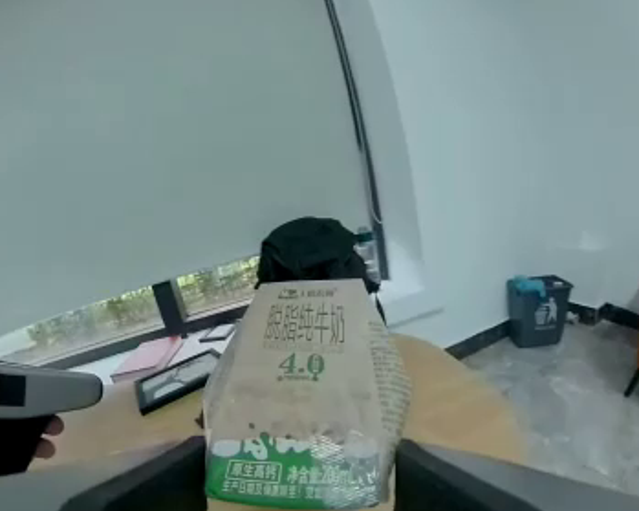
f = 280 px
From where this photo was taken, how far away is the spot at column 537, row 250? [m]
=> Approximately 1.243 metres
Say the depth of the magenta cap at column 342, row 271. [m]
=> Not visible
Estimate how far from the lens the carton at column 303, row 398 is. [m]
=> Approximately 0.065 metres
is the spot at column 530, row 279 more distant from the lens than the spot at column 277, row 343
=> Yes
